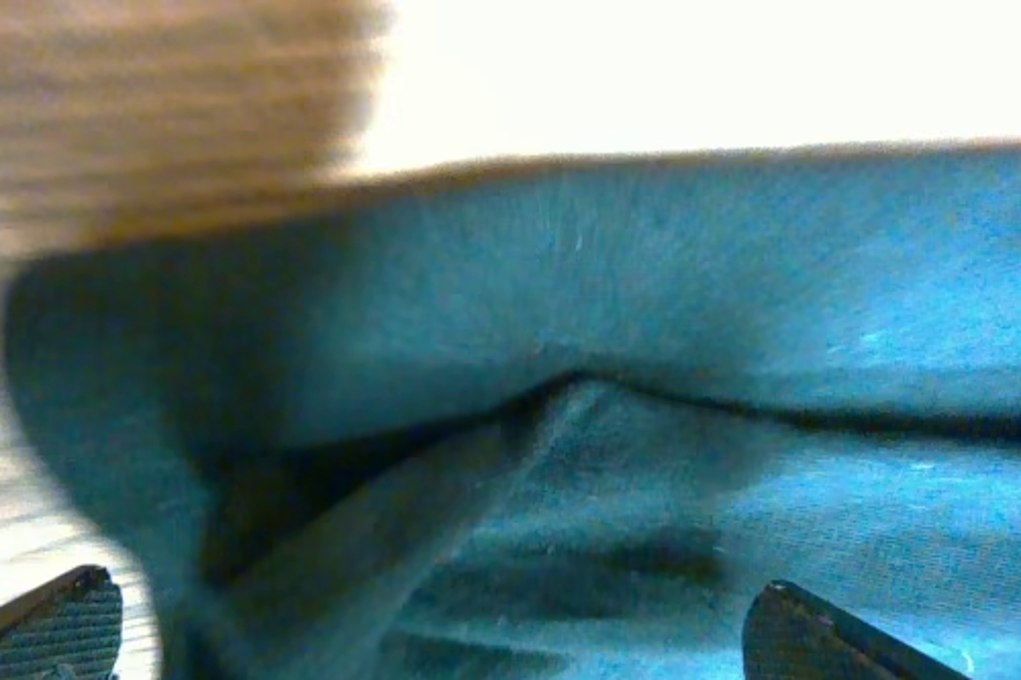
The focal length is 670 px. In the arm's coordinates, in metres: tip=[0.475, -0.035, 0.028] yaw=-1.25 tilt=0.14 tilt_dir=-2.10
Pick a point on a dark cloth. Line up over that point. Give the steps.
Dark cloth: at (460, 425)
Going straight down, the gripper lands at: (416, 460)
Gap right in the image ≈ 0.009 m
Gap up in the image ≈ 0.007 m
Image right, in the arm's axes = (cos(yaw), sin(yaw)) = (cos(-1.25), sin(-1.25)) = (0.315, -0.949)
Image up, in the arm's axes = (-sin(yaw), cos(yaw)) = (0.949, 0.315)
Move = gap right × image right + gap up × image up = 0.009 × (0.315, -0.949) + 0.007 × (0.949, 0.315) = (0.009, -0.006) m
New position = tip + move = (0.475, -0.035) + (0.009, -0.006) = (0.484, -0.041) m
Length of the move = √(0.009² + (-0.006)²) = 0.011 m
Lined up to begin with (within 0.02 m)? 0.011 < 0.02, so yes
